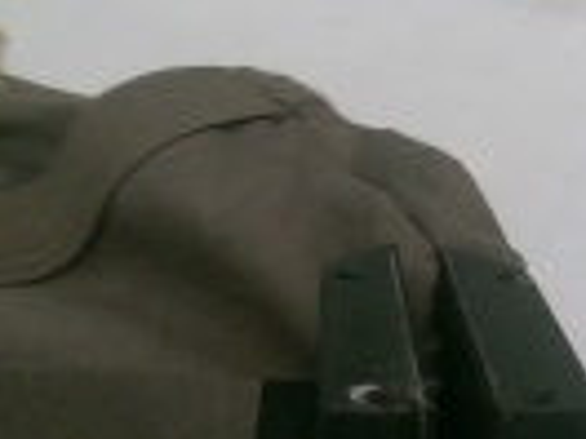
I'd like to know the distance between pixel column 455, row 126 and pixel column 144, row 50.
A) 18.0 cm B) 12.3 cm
B)
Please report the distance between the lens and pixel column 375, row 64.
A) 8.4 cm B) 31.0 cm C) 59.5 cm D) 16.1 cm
B)
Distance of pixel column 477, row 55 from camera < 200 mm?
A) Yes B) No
B)
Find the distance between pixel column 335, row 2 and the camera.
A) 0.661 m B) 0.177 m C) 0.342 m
C)
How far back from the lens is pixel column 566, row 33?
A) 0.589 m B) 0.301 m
B)
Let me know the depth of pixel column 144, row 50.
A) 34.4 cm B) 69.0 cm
A)
